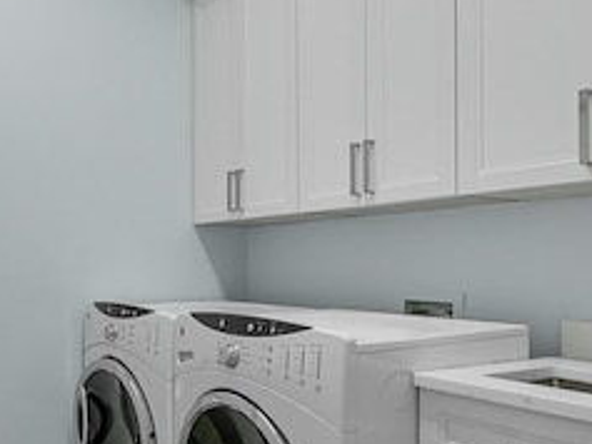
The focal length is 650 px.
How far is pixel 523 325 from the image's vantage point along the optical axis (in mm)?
1950

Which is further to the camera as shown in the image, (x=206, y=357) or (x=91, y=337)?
(x=91, y=337)

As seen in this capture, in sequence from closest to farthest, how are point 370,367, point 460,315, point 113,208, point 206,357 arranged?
point 370,367, point 206,357, point 460,315, point 113,208

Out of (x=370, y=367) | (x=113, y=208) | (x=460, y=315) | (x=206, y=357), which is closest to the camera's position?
(x=370, y=367)

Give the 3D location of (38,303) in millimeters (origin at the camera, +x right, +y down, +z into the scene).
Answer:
(-998, 313, 2339)

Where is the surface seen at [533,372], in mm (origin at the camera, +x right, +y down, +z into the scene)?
(546, 372, 1695)

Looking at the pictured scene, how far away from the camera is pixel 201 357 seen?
5.84 ft

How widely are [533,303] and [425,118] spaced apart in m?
0.61

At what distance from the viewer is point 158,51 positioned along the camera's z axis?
109 inches

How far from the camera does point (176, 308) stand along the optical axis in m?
2.22

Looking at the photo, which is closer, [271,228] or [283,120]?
[283,120]

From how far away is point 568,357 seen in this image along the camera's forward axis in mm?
1891

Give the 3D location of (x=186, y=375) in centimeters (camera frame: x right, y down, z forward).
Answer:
(-33, 45, 184)

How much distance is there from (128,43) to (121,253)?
88cm

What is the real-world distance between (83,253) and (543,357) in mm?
1621

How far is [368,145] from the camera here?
6.91 ft

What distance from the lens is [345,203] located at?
85.6 inches

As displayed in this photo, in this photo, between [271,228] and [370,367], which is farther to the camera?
[271,228]

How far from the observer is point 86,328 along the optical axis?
2.42 meters

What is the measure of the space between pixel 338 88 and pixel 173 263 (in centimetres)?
104

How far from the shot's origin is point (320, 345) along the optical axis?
1.44 meters

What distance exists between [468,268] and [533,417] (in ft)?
2.88

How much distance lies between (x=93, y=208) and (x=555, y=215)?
1.60 meters
